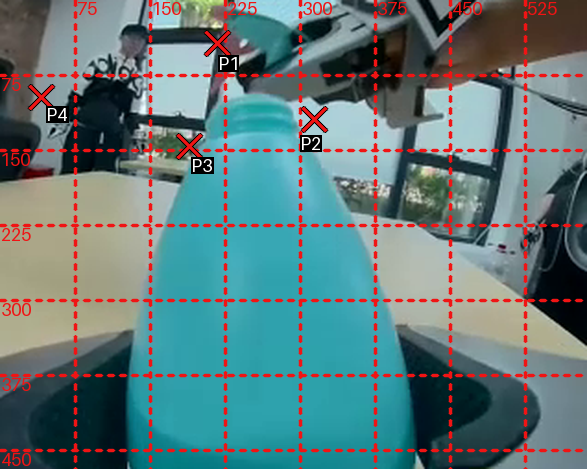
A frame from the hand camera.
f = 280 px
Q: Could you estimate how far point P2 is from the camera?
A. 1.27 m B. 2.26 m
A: B
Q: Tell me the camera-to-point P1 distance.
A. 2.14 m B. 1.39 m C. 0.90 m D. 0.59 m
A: A
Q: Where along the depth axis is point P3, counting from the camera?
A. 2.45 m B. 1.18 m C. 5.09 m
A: A
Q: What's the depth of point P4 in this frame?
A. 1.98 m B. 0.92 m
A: A
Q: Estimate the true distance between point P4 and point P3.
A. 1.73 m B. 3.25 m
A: A
